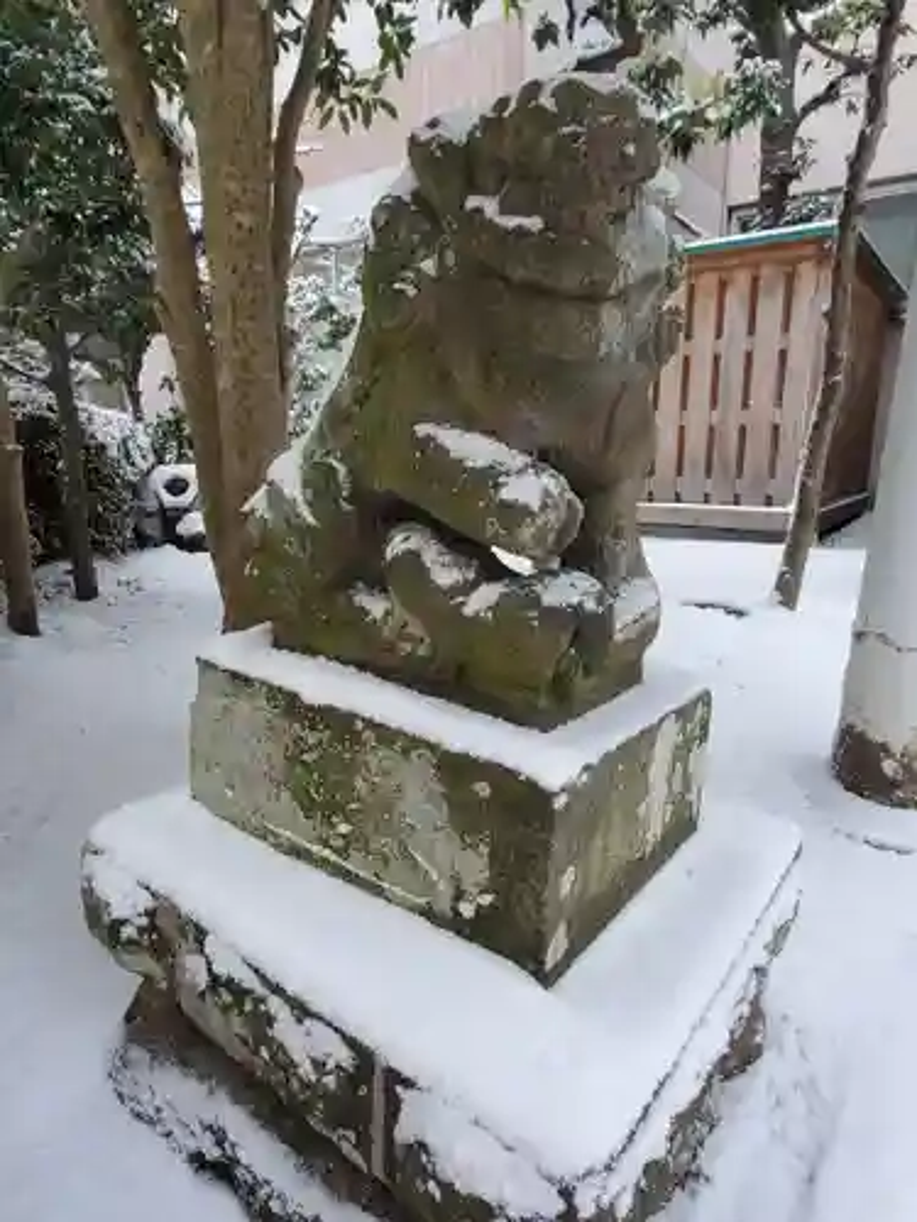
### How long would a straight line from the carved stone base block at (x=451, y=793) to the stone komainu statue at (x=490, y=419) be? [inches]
18.3 in.

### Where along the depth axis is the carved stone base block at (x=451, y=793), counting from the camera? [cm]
142.9 cm.

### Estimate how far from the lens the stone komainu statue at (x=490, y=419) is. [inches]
56.6 in.

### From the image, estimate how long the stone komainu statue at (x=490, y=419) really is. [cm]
77.7 cm.

